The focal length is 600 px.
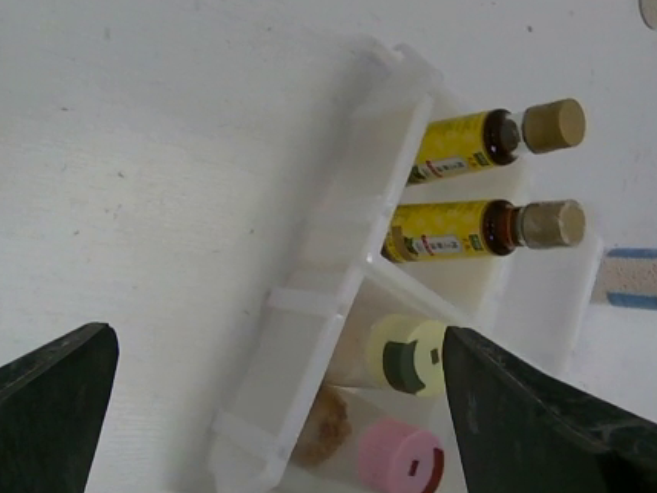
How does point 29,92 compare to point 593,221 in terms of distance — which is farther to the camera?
point 593,221

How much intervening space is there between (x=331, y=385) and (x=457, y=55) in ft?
0.99

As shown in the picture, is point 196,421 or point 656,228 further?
point 656,228

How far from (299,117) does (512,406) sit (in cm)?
35.1

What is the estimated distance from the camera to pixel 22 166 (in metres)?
0.32

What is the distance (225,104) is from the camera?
39.4 centimetres

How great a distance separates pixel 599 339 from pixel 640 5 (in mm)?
383

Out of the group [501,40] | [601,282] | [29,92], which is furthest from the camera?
[601,282]

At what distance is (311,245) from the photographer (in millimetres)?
420

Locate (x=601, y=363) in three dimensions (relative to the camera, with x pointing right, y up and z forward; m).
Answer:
(0.303, -0.131, 0.677)

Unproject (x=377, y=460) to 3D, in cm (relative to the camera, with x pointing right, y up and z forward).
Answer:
(2.8, -12.2, 34.0)

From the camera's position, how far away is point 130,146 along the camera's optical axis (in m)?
0.36

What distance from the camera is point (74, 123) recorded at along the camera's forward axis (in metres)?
0.34

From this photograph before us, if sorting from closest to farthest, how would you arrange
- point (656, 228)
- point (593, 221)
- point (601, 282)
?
point (601, 282), point (593, 221), point (656, 228)

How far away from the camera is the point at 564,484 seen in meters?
0.08

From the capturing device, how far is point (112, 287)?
1.148ft

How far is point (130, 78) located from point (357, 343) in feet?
0.69

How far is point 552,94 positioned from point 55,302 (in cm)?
50.2

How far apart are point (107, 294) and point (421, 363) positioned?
0.19m

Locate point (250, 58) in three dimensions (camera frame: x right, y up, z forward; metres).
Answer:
(-0.052, 0.125, 0.404)

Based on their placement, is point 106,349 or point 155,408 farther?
point 155,408

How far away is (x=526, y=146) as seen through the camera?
1.240 feet

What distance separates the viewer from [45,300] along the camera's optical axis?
1.074 ft
